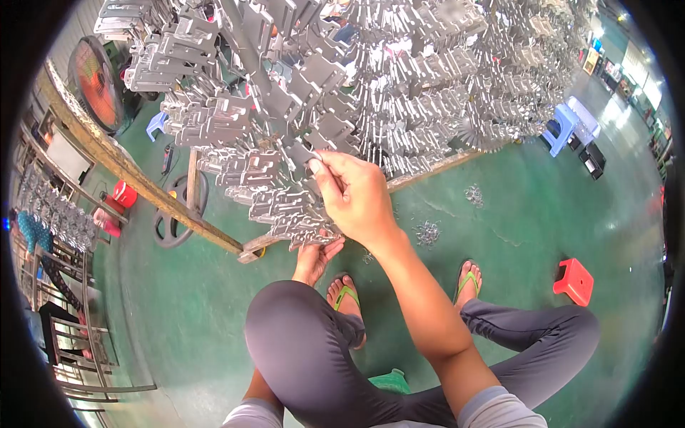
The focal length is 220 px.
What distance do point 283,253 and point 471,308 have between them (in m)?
0.694

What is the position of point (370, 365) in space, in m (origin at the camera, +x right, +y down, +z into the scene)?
(0.085, 0.522, 0.609)

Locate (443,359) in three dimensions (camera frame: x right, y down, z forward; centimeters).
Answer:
(15.4, 23.4, 26.6)

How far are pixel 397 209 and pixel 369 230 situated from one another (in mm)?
646

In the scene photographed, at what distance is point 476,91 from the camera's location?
0.447 m

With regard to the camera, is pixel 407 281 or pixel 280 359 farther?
pixel 407 281

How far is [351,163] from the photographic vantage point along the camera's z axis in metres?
0.240

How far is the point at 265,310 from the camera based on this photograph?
21.6cm

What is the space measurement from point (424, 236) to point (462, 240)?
0.163 metres

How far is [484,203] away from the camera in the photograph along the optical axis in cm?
83.8

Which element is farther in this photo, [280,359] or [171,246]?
[171,246]

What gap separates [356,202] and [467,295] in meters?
0.604

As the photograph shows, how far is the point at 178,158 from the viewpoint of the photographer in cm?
126.8

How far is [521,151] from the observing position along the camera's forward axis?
96.0 centimetres

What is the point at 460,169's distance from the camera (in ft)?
2.999

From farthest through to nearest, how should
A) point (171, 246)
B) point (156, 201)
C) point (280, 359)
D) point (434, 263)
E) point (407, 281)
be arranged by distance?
point (171, 246) > point (434, 263) > point (156, 201) > point (407, 281) > point (280, 359)

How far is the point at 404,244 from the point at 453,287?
0.580 m

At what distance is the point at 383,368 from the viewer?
1.968 ft

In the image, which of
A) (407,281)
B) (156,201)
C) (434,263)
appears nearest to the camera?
(407,281)

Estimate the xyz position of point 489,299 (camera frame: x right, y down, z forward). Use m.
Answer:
(0.540, 0.329, 0.648)

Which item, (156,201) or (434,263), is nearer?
(156,201)

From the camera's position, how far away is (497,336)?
1.240ft

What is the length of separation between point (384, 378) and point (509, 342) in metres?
0.378
